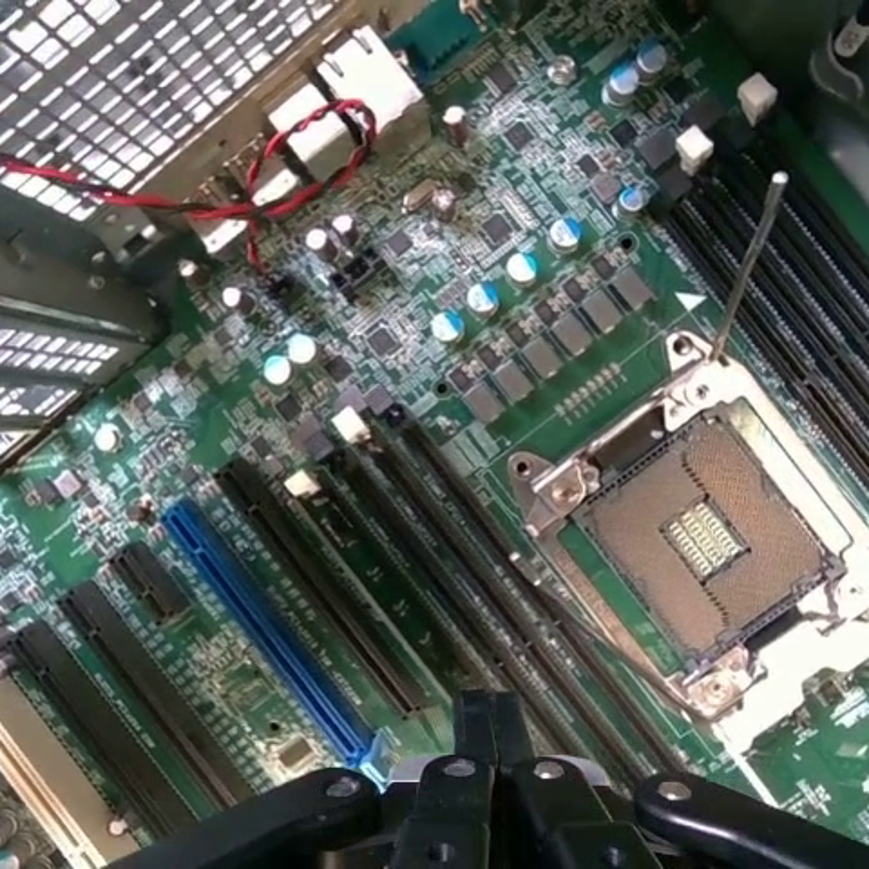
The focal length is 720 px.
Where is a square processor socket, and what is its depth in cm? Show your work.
Location: (703, 534)
Edge pixels: (601, 624), (824, 459)
Span in pixels = sqrt((824 - 601)^2 + (624 - 459)^2) = 277 px
Real span ≈ 7.8 cm
Depth = focal length * real span / span in pixels = 720 * 7.8 / 277 = 20.3 cm
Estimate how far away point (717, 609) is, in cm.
20.2
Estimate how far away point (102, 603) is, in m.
0.214
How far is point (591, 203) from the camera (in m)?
0.202
